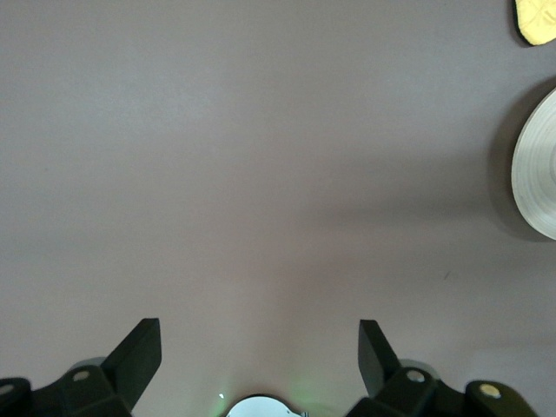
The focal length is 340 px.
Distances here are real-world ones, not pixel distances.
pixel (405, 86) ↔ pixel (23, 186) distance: 67.8 centimetres
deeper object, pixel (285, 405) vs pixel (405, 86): pixel (285, 405)
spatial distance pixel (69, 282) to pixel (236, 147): 41.0 centimetres
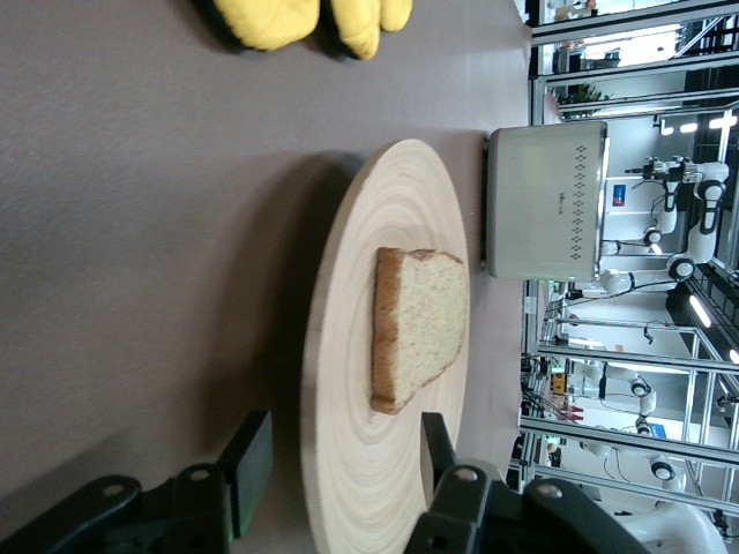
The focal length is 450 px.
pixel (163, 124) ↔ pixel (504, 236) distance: 62.6 centimetres
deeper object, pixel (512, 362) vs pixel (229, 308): pixel (512, 362)
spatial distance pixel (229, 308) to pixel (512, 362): 113.4 centimetres
